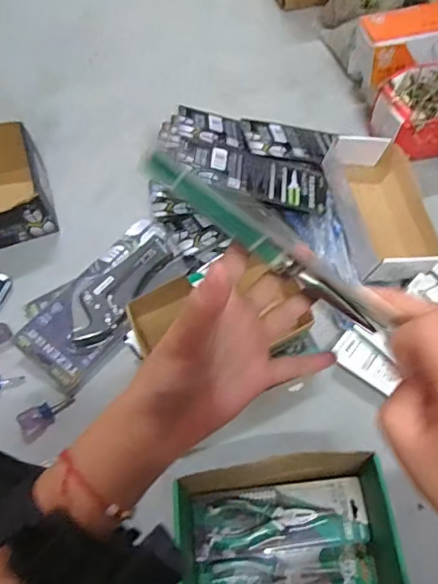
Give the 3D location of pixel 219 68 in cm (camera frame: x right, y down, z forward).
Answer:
(0.4, -51.6, 114.1)

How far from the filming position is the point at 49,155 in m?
0.99

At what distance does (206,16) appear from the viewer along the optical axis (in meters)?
1.25

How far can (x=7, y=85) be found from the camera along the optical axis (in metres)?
1.14

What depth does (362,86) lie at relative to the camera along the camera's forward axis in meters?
1.06

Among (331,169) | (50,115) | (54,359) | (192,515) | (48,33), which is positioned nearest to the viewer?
(192,515)

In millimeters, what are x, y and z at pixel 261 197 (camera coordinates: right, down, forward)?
(73, -157, 815)

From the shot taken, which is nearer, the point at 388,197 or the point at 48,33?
the point at 388,197

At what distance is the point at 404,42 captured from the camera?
882 millimetres

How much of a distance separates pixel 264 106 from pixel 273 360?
90.6 centimetres

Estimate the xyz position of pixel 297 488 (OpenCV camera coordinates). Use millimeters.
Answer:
(106, 265, 635)

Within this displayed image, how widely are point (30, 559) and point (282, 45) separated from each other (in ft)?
3.94

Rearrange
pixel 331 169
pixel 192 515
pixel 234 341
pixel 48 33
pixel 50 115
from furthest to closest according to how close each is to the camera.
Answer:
1. pixel 48 33
2. pixel 50 115
3. pixel 331 169
4. pixel 192 515
5. pixel 234 341

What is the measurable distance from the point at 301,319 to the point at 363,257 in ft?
1.84

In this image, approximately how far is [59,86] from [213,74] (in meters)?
0.35

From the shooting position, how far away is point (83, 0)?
4.111 feet

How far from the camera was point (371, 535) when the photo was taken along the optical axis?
59.9cm

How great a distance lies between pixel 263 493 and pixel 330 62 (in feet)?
3.10

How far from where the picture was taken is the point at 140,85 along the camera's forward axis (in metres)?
1.09

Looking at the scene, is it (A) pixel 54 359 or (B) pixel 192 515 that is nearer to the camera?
(B) pixel 192 515

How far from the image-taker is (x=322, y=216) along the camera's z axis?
32.45 inches

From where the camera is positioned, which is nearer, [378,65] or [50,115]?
[378,65]

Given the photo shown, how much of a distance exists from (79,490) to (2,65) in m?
1.19
